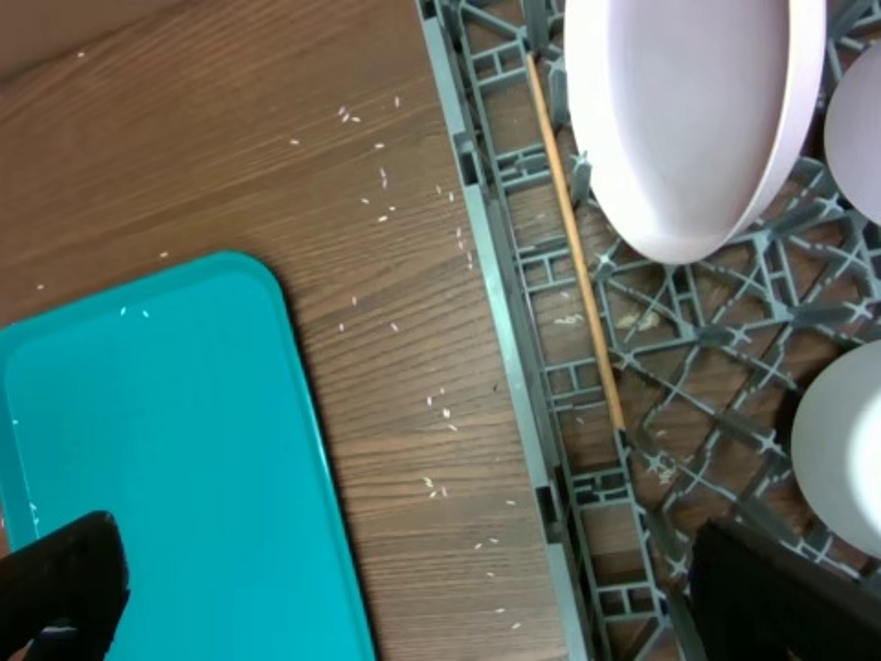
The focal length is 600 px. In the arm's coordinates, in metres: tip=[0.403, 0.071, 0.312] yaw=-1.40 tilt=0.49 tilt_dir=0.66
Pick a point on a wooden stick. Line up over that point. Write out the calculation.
Wooden stick: pixel (535, 83)
Where the gripper would land: (512, 398)
Error right in the image ≈ 0.007 m
Error up in the image ≈ 0.193 m
Image right, in the arm's axes = (cos(yaw), sin(yaw)) = (cos(-1.40), sin(-1.40)) = (0.170, -0.985)
Image up, in the arm's axes = (-sin(yaw), cos(yaw)) = (0.985, 0.170)
Move = error right * image right + error up * image up = 0.007 * (0.170, -0.985) + 0.193 * (0.985, 0.170) = (0.191, 0.026) m
Target = tip + move = (0.403, 0.071) + (0.191, 0.026) = (0.594, 0.097) m
Length of the move = sqrt(0.191^2 + 0.026^2) = 0.193 m
Lined up already (within 0.02 m)? 0.193 >= 0.02, so no
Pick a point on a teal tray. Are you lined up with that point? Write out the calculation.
Teal tray: pixel (151, 421)
Where the gripper would land: (512, 398)
Error right in the image ≈ -0.296 m
Error up in the image ≈ -0.041 m
Image right, in the arm's axes = (cos(yaw), sin(yaw)) = (cos(-1.40), sin(-1.40)) = (0.170, -0.985)
Image up, in the arm's axes = (-sin(yaw), cos(yaw)) = (0.985, 0.170)
Move = error right * image right + error up * image up = -0.296 * (0.170, -0.985) + (-0.041) * (0.985, 0.170) = (-0.091, 0.285) m
Target = tip + move = (0.403, 0.071) + (-0.091, 0.285) = (0.312, 0.356) m
Length of the move = sqrt((-0.091)^2 + 0.285^2) = 0.299 m
Lined up (within 0.02 m)? 0.299 >= 0.02, so no
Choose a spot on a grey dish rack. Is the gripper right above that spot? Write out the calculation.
Grey dish rack: pixel (817, 285)
Where the gripper would land: (512, 398)
Error right in the image ≈ 0.170 m
Error up in the image ≈ 0.063 m
Image right, in the arm's axes = (cos(yaw), sin(yaw)) = (cos(-1.40), sin(-1.40)) = (0.170, -0.985)
Image up, in the arm's axes = (-sin(yaw), cos(yaw)) = (0.985, 0.170)
Move = error right * image right + error up * image up = 0.170 * (0.170, -0.985) + 0.063 * (0.985, 0.170) = (0.091, -0.157) m
Target = tip + move = (0.403, 0.071) + (0.091, -0.157) = (0.494, -0.086) m
Length of the move = sqrt(0.091^2 + (-0.157)^2) = 0.181 m
Lined up (within 0.02 m)? 0.181 >= 0.02, so no
